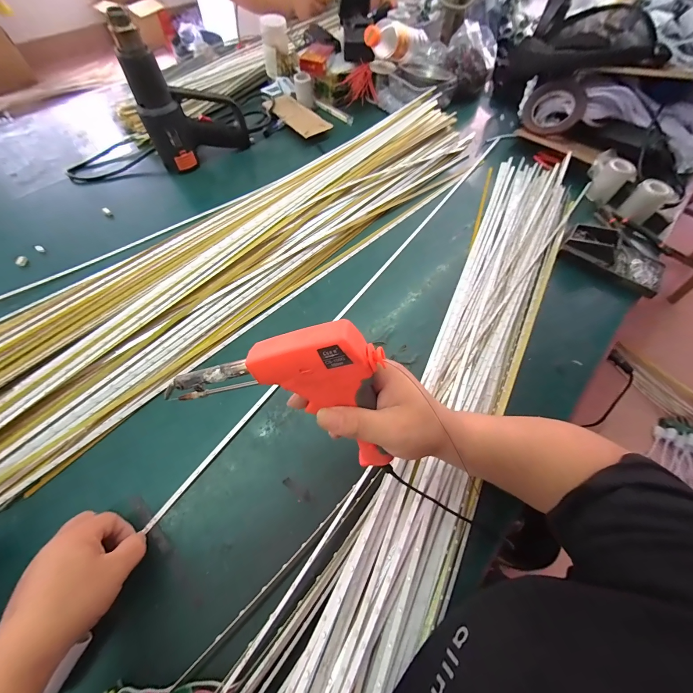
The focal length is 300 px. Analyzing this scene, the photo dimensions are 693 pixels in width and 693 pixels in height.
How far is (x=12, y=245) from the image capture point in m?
0.517

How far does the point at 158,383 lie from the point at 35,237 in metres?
0.391

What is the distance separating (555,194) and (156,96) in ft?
2.494

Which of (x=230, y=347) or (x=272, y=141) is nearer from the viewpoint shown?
(x=230, y=347)

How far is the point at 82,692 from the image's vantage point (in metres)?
0.280

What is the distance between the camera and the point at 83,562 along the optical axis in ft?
0.816

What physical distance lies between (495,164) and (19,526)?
981 mm

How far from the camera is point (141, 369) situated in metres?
0.396

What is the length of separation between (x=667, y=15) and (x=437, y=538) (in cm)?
123.2

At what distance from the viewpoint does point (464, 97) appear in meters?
0.833

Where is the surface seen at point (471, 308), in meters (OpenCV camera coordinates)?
(0.192, -0.059, 0.467)

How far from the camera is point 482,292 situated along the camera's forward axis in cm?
48.1

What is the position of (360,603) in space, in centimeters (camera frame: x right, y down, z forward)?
(1.3, 23.5, 27.8)

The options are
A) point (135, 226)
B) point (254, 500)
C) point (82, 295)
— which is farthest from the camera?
point (135, 226)

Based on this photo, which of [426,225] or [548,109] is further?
[548,109]

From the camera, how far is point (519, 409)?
0.394 m

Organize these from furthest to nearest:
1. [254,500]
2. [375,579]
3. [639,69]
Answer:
[639,69], [254,500], [375,579]

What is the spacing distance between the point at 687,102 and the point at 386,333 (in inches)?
34.63

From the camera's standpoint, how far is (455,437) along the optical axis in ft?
0.795

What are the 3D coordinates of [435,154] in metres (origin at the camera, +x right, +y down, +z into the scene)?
(0.193, -0.416, 0.655)

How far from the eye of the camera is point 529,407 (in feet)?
1.303

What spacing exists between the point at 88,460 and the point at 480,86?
3.816 feet

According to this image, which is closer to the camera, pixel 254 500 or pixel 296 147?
pixel 254 500
